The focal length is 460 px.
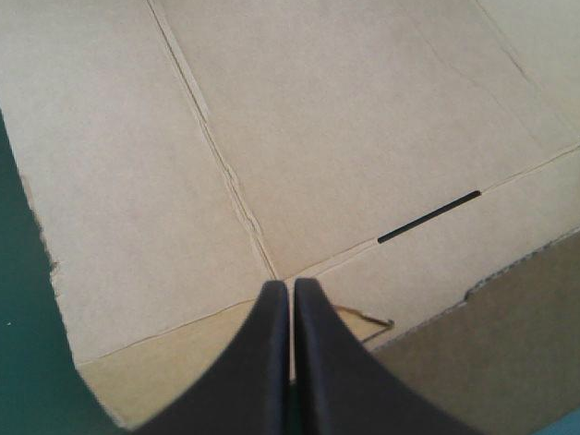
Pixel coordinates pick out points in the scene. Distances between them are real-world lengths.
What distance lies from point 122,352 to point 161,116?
0.144m

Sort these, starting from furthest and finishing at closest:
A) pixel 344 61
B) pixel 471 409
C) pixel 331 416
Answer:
pixel 344 61 > pixel 471 409 > pixel 331 416

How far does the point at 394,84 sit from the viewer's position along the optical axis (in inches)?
11.47

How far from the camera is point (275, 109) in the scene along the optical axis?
0.290 metres

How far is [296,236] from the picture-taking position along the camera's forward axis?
10.20 inches

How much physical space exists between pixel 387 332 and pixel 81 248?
0.175 metres

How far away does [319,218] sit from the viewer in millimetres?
262

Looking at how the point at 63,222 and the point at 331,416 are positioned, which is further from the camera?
the point at 63,222

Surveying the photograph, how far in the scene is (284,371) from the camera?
3.51 inches

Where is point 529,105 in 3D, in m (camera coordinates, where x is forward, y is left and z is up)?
(0.279, -0.146, 0.068)

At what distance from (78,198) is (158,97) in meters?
0.082

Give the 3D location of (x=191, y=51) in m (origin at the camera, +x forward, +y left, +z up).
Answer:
(0.312, 0.068, 0.116)

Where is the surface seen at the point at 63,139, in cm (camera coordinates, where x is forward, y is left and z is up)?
(28.9, 14.4, 4.9)

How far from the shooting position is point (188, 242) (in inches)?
10.28

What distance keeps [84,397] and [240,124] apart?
174mm

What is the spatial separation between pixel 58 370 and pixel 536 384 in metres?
0.237

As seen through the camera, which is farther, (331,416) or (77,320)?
(77,320)

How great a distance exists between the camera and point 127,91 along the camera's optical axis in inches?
11.81

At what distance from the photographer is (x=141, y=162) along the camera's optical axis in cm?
28.1

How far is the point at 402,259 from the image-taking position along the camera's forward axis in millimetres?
251

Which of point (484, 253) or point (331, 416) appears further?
point (484, 253)

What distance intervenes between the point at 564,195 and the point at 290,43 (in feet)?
0.633

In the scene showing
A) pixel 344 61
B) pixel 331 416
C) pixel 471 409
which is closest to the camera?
pixel 331 416
